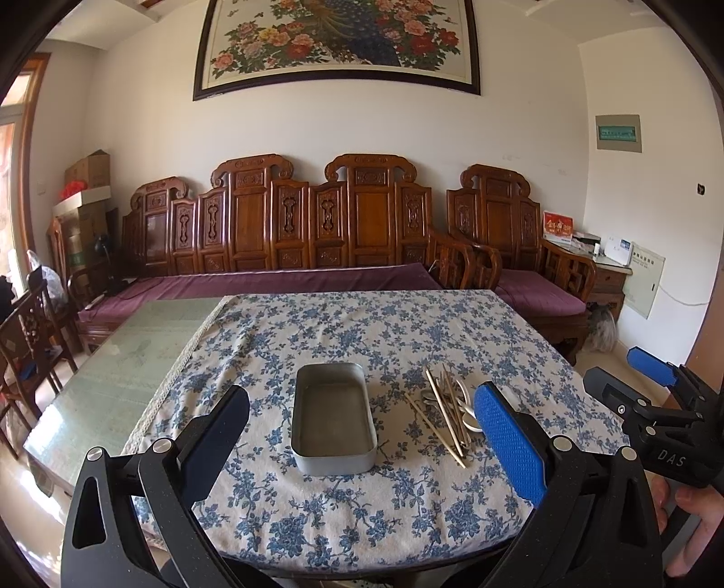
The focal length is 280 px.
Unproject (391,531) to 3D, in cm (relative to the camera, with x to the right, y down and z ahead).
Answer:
(3.9, 29.0, 27.4)

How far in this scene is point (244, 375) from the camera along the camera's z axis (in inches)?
21.77

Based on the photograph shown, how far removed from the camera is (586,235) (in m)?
1.509

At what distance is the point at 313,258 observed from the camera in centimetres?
154.9

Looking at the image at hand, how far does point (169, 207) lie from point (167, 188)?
12.9 centimetres

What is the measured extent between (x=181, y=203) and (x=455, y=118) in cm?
180.1

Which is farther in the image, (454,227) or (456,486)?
(454,227)

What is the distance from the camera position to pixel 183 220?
144.0cm

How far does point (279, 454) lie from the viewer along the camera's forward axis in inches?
15.12

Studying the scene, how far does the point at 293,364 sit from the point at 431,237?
46.09 inches

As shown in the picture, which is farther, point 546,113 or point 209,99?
point 546,113

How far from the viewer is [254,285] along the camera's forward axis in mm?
1324

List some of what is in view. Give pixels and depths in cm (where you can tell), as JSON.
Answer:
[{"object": "empty grey metal tin", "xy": [334, 419], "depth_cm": 46.1}, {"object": "blue-flowered tablecloth", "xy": [362, 326], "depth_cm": 75.3}, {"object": "glass-topped table", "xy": [136, 353]}, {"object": "carved wooden sofa", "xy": [281, 235], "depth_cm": 150.8}]

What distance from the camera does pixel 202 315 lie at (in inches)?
31.27

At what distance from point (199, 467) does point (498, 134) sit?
2.007 m

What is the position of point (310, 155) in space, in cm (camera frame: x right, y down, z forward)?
(-30.1, -88.6, 143.0)

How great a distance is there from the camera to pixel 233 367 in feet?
1.864
